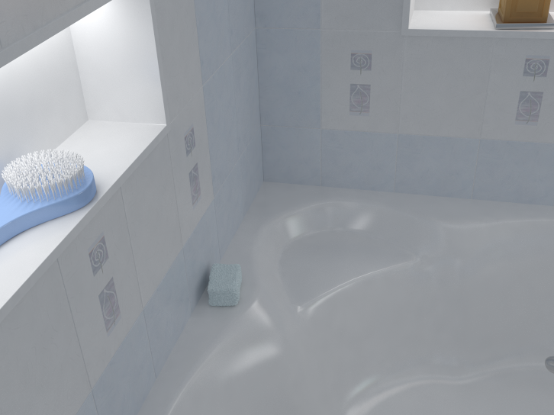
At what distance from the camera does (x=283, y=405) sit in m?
1.85

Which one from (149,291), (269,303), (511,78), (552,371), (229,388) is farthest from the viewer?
(511,78)

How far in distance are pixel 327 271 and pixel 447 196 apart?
513mm

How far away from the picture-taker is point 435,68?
210cm

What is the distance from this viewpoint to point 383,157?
2289 mm

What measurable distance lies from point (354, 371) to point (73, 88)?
120cm

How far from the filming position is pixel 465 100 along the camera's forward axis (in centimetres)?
213

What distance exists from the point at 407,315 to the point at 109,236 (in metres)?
1.17

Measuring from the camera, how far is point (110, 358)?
4.46ft

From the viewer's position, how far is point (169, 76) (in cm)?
153

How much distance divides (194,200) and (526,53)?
1.05 meters

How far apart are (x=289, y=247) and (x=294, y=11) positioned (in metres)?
0.75

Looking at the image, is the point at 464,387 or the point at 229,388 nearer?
the point at 229,388

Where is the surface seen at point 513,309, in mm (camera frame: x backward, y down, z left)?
(-2199, 328, -756)

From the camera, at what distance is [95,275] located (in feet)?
4.17

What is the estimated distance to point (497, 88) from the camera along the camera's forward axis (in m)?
2.08

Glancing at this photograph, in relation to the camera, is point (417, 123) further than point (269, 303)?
Yes

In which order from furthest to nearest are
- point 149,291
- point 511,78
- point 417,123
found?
point 417,123 → point 511,78 → point 149,291

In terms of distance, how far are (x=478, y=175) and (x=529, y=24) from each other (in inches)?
19.4

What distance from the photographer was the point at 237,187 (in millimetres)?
2138

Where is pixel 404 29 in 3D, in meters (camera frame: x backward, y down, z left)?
(-2.05, -0.53, -0.38)

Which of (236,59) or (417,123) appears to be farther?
(417,123)

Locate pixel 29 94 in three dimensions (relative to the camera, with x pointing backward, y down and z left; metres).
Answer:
(-1.34, -0.23, 0.49)
